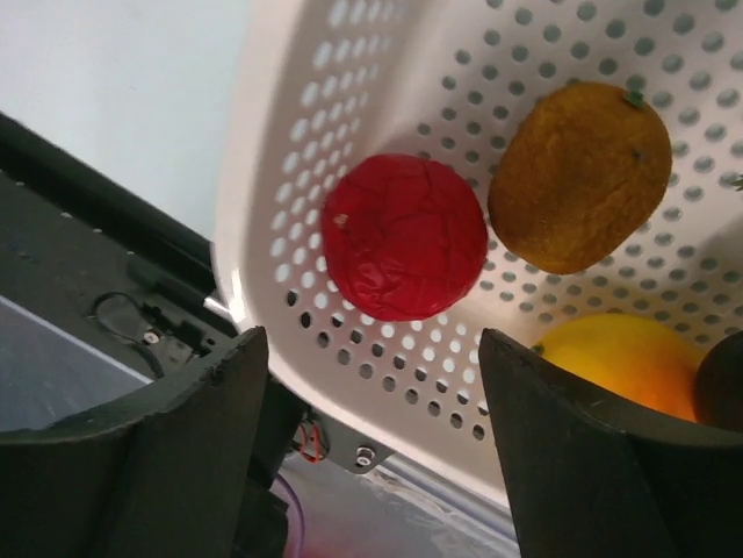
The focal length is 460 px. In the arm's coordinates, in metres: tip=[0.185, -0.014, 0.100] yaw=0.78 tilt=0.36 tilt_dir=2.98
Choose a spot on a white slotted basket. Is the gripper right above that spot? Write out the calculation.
White slotted basket: at (285, 151)
Where the gripper would land: (387, 293)
Error right in the image ≈ -0.031 m
Error up in the image ≈ 0.054 m
Image right, in the arm's axes = (cos(yaw), sin(yaw)) = (cos(0.78), sin(0.78)) = (0.711, 0.703)
Image up, in the arm's axes = (-sin(yaw), cos(yaw)) = (-0.703, 0.711)
Move = error right · image right + error up · image up = -0.031 · (0.711, 0.703) + 0.054 · (-0.703, 0.711) = (-0.060, 0.017) m
New position = tip + move = (0.185, -0.014) + (-0.060, 0.017) = (0.125, 0.003) m
Distance to move = √((-0.060)² + 0.017²) = 0.062 m
Lined up (within 0.02 m)? 0.062 ≥ 0.02, so no
